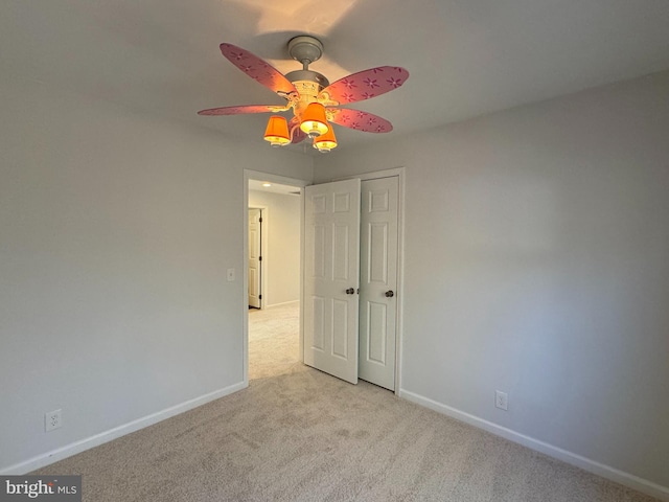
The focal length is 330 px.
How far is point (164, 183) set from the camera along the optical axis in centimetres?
250

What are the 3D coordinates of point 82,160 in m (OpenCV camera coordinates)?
(-1.64, -0.59, 2.12)

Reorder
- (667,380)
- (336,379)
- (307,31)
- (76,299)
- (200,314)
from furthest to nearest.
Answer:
(336,379) > (200,314) > (76,299) > (667,380) > (307,31)

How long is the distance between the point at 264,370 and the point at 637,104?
11.9 feet

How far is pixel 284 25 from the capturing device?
138cm

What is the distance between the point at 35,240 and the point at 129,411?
134 centimetres

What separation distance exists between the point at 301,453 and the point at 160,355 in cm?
131

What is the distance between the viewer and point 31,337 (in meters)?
1.97

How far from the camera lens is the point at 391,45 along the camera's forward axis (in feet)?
5.00

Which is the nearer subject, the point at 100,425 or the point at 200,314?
the point at 100,425

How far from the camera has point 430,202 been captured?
2.71 m

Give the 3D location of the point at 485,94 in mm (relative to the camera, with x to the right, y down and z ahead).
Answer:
(947, -979, 2045)

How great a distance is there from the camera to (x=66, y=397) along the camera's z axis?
2107 millimetres

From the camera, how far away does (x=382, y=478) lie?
1.93 m

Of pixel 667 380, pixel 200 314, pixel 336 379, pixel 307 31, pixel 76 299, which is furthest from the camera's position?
pixel 336 379

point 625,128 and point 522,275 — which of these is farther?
point 522,275

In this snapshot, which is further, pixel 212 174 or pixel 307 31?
pixel 212 174

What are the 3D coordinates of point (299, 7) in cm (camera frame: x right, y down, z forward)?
(-14, -94, 127)

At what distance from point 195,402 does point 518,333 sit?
2599 millimetres

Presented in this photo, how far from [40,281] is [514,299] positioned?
308cm

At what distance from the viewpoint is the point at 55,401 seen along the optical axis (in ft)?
6.79

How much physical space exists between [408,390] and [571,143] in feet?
7.38

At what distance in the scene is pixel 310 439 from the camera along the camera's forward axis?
7.54ft
